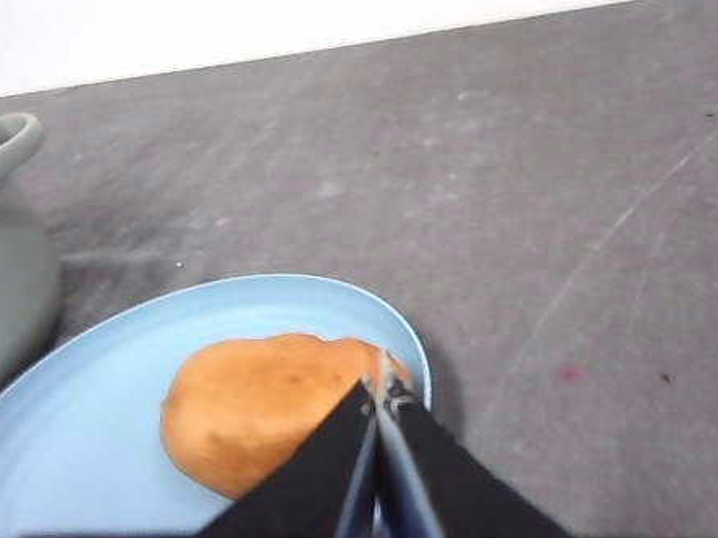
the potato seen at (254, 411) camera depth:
0.249 meters
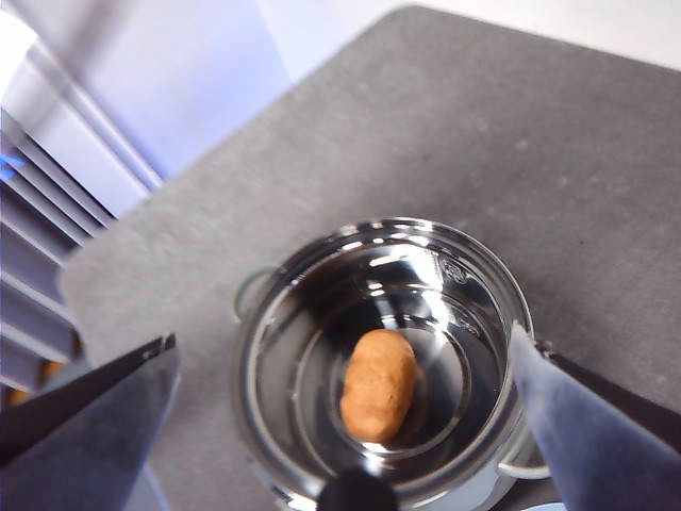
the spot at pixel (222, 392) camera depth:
0.538 meters
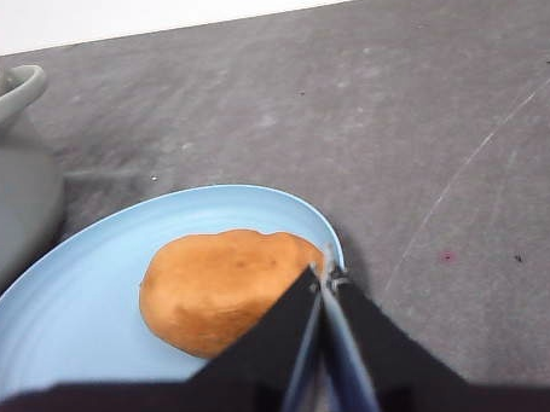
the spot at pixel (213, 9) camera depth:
0.788 meters
